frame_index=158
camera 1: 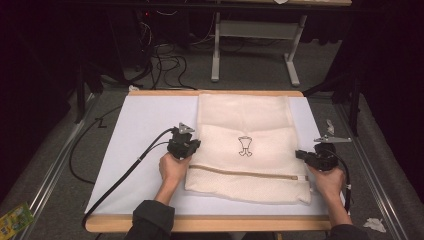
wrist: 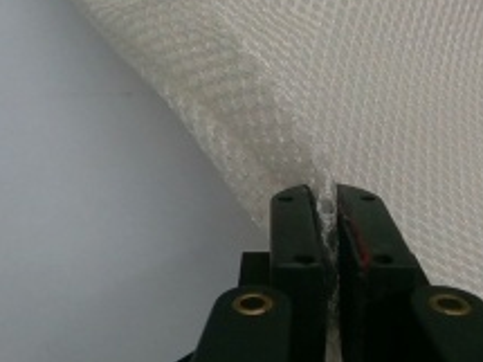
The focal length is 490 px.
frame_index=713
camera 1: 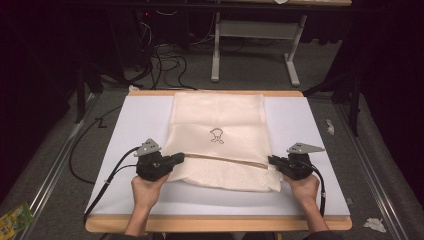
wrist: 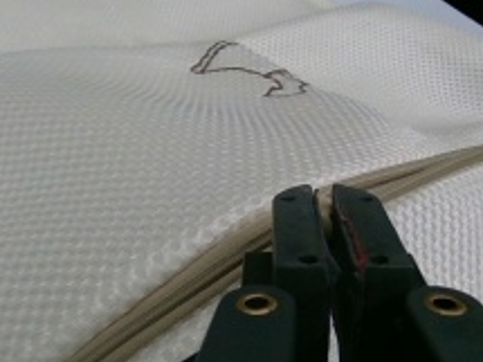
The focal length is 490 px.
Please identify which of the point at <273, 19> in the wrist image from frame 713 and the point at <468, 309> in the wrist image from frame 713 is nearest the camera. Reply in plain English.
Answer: Of the point at <468, 309> in the wrist image from frame 713 and the point at <273, 19> in the wrist image from frame 713, the one nearer the lens is the point at <468, 309> in the wrist image from frame 713.
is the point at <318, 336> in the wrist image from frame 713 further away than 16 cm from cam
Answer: No.
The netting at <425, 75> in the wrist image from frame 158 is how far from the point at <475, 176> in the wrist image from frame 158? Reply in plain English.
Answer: The distance from the point at <475, 176> in the wrist image from frame 158 to the netting at <425, 75> in the wrist image from frame 158 is 4.3 cm.
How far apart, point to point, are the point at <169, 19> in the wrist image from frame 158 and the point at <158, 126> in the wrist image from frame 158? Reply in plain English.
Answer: distance from the point at <169, 19> in the wrist image from frame 158 to the point at <158, 126> in the wrist image from frame 158 is roughly 4.5 cm
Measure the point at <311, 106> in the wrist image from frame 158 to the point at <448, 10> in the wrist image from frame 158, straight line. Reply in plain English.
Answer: Going straight from the point at <311, 106> in the wrist image from frame 158 to the point at <448, 10> in the wrist image from frame 158 covers 7.9 cm.
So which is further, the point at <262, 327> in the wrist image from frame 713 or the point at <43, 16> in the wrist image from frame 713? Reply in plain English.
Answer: Between the point at <262, 327> in the wrist image from frame 713 and the point at <43, 16> in the wrist image from frame 713, the more distant from the lens is the point at <43, 16> in the wrist image from frame 713.
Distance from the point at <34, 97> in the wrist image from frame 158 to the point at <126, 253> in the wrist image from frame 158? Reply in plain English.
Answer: The distance of the point at <126, 253> in the wrist image from frame 158 from the point at <34, 97> in the wrist image from frame 158 is about 7.2 cm.
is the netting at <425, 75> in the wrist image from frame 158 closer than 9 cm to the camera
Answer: No.
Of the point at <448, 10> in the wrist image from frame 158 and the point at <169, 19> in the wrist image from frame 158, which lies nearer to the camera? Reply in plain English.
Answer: Looking at the point at <448, 10> in the wrist image from frame 158 and the point at <169, 19> in the wrist image from frame 158, what sits nearer the lens is the point at <169, 19> in the wrist image from frame 158.
